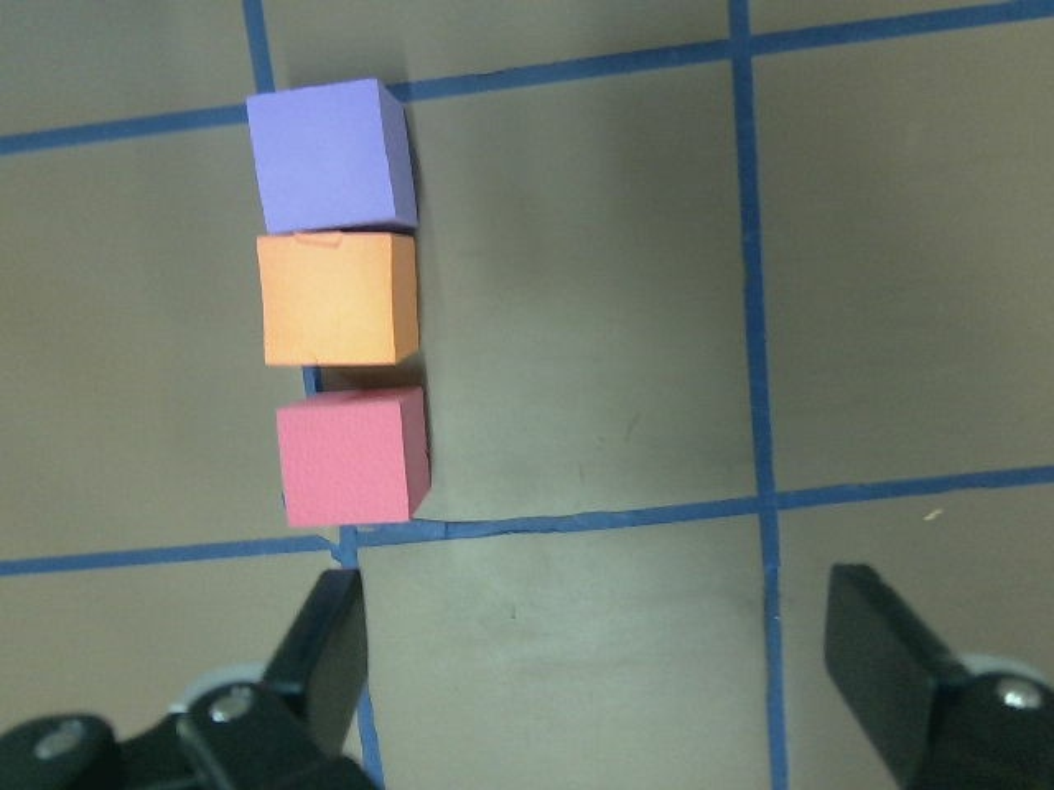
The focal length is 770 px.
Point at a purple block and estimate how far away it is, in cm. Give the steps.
Pixel: (331, 144)
Opposite edges: (257, 172), (409, 151)
Size in the image = sqrt((409 - 257)^2 + (172 - 151)^2) = 153 px
True size: about 7.1 cm
Depth = focal length * true size / size in the image = 770 * 7.1 / 153 = 35.7 cm
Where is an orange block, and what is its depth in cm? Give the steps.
Pixel: (338, 288)
Opposite edges: (335, 232), (340, 363)
Size in the image = sqrt((340 - 335)^2 + (363 - 232)^2) = 131 px
True size: about 5.9 cm
Depth = focal length * true size / size in the image = 770 * 5.9 / 131 = 34.7 cm
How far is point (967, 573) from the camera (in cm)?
42.5
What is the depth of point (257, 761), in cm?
8.5
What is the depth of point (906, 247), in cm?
39.4
